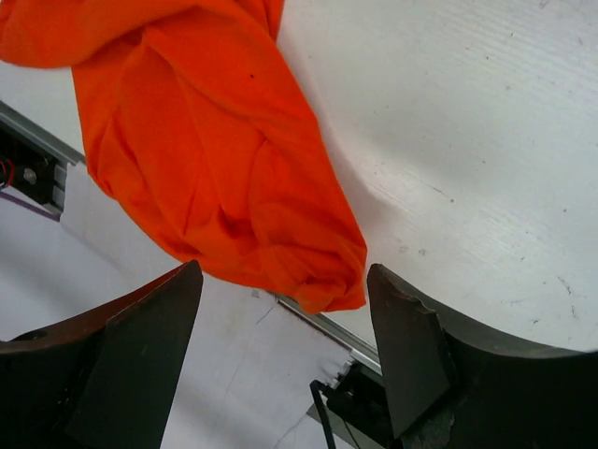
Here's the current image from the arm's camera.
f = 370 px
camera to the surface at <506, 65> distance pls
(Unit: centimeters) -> 23.3 cm.
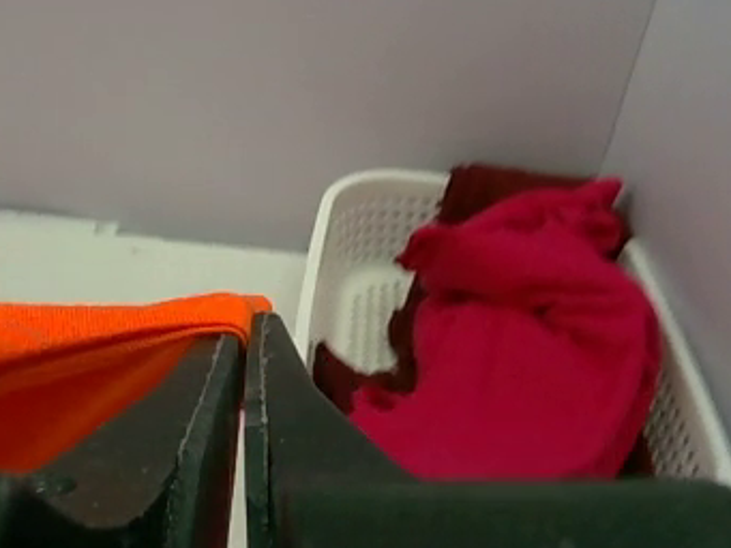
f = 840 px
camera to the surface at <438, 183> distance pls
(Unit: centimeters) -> 69.4 cm.
